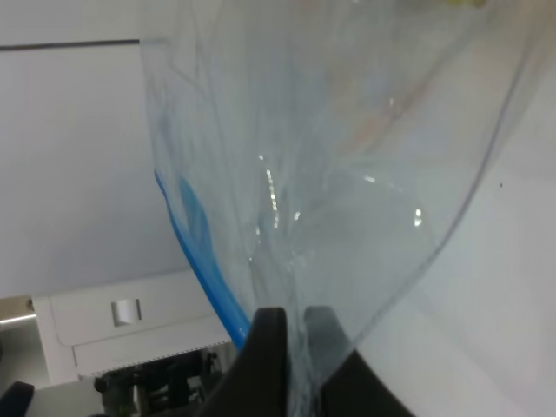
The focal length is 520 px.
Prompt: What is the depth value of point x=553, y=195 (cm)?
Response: About 17.2 cm.

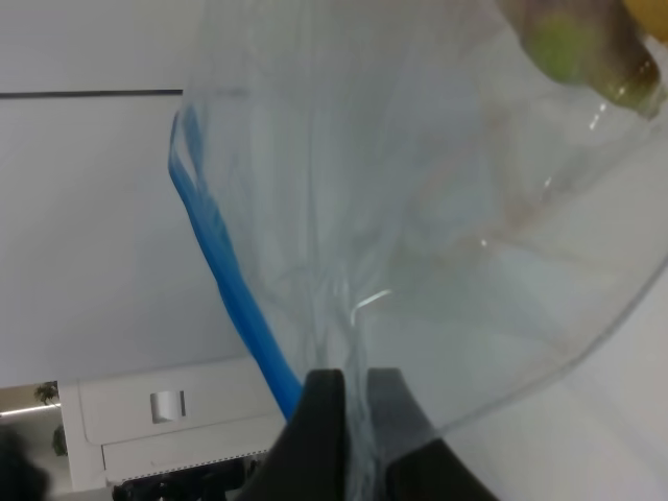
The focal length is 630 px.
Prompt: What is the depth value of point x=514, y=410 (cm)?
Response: About 31.0 cm.

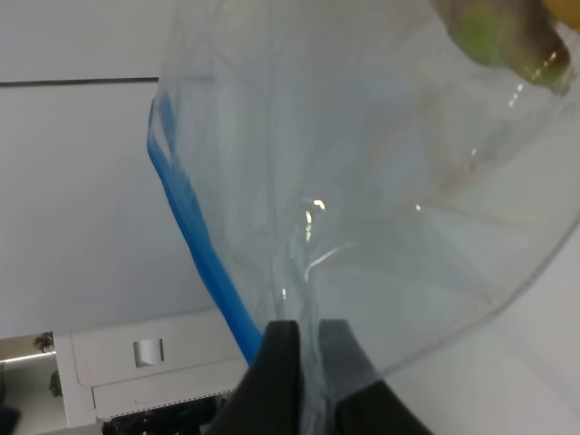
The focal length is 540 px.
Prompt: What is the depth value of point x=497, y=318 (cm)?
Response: About 27.3 cm.

